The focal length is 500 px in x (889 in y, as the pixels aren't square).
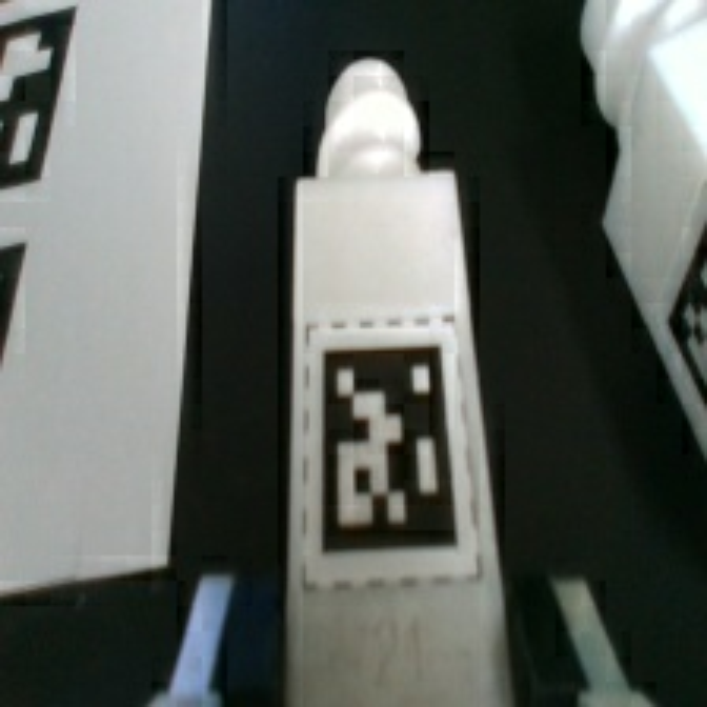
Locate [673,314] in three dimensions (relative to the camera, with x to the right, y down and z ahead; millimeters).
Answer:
(67, -4, 106)

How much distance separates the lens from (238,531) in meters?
0.109

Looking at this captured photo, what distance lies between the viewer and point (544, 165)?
133 millimetres

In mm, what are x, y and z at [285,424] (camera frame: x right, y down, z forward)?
(-17, 10, 117)

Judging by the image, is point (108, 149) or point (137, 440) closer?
point (137, 440)

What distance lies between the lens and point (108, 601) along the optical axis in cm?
10.7

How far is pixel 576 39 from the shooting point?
5.81 inches

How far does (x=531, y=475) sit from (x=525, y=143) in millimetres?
56

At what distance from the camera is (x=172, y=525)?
0.111 meters

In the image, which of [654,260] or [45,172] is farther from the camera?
[45,172]

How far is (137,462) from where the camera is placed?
0.117 meters

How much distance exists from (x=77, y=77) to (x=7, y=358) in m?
0.063

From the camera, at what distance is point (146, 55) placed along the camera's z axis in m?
0.166

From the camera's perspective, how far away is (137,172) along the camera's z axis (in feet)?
0.488

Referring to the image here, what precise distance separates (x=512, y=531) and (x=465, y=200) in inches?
2.07

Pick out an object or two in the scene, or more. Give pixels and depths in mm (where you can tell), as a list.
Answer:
- flat white tagged sheet (64,285): 137 mm
- leg (386,301)

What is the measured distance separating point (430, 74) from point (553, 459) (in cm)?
7.6
